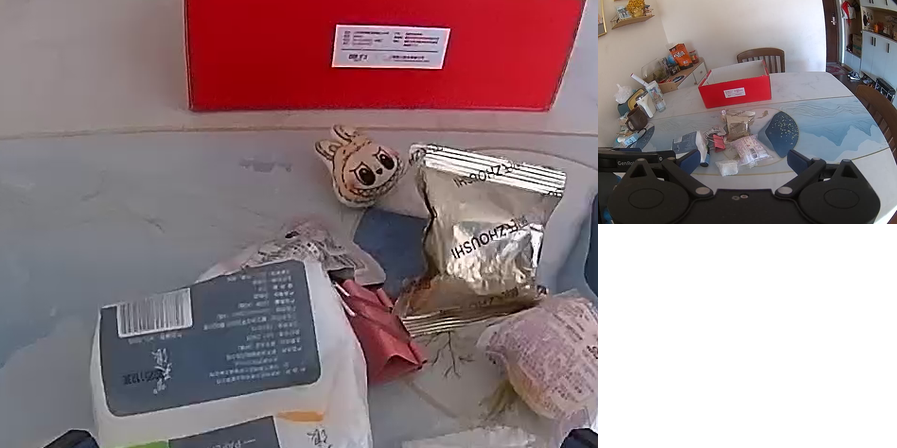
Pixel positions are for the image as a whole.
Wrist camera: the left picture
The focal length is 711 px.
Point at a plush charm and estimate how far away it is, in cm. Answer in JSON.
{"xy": [359, 171], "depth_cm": 42.5}
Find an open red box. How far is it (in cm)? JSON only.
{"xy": [382, 44], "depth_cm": 46.8}
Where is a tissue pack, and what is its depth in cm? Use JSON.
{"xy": [236, 370], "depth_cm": 28.9}
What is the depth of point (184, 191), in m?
0.440
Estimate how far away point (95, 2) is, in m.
0.617
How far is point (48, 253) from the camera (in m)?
0.396
